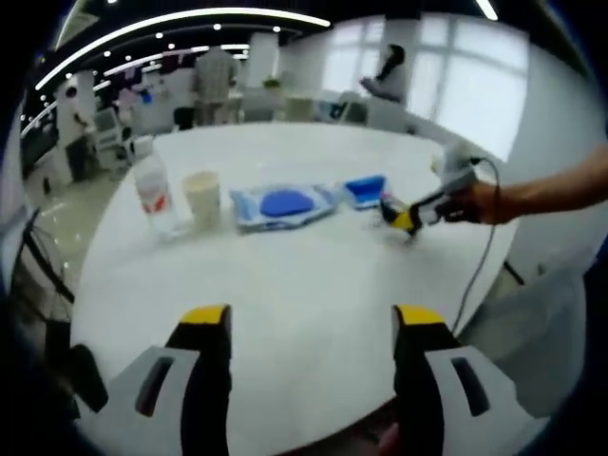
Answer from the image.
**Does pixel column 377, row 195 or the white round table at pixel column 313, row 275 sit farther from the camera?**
pixel column 377, row 195

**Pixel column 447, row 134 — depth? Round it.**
184 centimetres

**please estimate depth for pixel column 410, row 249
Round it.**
36 centimetres

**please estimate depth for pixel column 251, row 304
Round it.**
24 centimetres

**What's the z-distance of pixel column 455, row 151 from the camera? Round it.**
23 centimetres

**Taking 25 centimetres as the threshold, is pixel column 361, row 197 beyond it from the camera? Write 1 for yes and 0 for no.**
1

